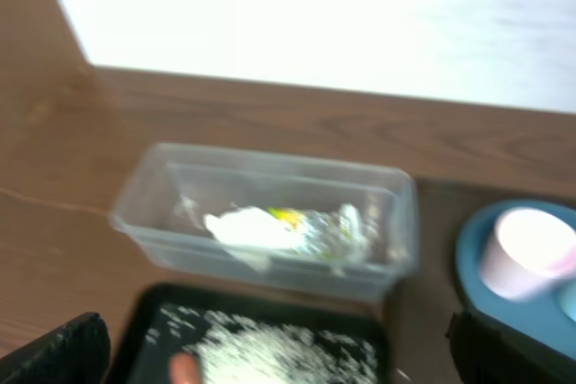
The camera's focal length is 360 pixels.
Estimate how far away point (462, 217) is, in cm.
47.9
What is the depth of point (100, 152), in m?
0.60
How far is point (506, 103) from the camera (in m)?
0.61
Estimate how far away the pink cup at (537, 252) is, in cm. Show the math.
True size ~ 9.4 cm
Opposite edges: (522, 299), (550, 214)
Size in the image = sqrt((550 - 522)**2 + (299 - 214)**2) = 89 px
Depth = focal length * true size / size in the image = 360 * 9.4 / 89 = 38.0 cm
